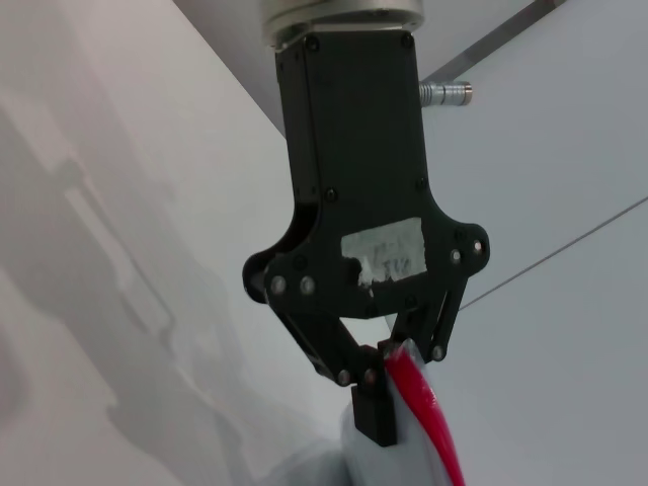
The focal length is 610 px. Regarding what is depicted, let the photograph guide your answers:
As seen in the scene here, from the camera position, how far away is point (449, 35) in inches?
32.51

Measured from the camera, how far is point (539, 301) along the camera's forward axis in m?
0.62

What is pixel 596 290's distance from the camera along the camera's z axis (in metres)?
0.60

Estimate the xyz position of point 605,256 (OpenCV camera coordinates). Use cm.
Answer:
(27.2, 1.2, 61.3)

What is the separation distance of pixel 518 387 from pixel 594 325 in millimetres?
92

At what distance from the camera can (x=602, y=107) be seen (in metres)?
0.71

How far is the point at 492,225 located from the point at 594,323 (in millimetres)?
168

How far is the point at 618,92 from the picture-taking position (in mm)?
712

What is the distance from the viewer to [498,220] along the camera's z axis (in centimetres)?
70.5

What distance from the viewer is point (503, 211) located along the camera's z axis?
0.71 m

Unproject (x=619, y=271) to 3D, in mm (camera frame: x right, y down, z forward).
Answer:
(278, 26, 597)

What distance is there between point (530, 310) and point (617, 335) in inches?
3.34

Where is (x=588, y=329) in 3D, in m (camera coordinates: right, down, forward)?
(0.243, 0.080, 0.583)

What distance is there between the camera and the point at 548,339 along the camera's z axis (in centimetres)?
59.8

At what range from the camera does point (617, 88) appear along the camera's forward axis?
2.348 ft
